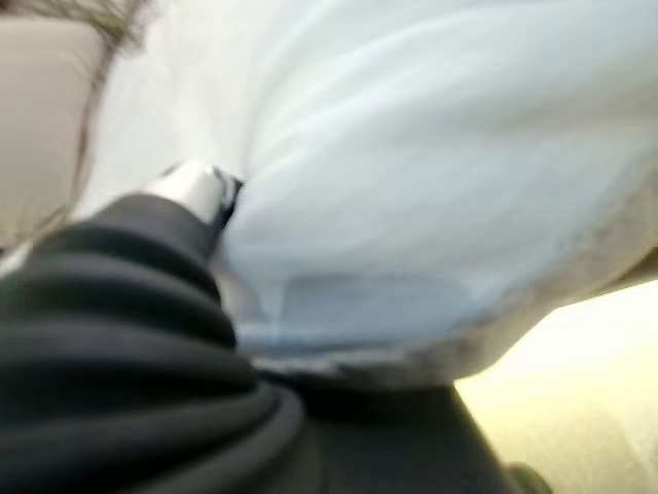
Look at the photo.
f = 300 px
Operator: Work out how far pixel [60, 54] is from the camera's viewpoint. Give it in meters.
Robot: 0.726 meters
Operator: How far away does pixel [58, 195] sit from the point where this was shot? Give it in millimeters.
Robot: 565 millimeters
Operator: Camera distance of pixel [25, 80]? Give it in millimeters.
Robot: 667 millimeters
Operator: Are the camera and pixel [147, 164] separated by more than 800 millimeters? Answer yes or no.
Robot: no
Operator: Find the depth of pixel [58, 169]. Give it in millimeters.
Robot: 575 millimeters
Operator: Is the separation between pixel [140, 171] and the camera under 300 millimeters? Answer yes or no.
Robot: no
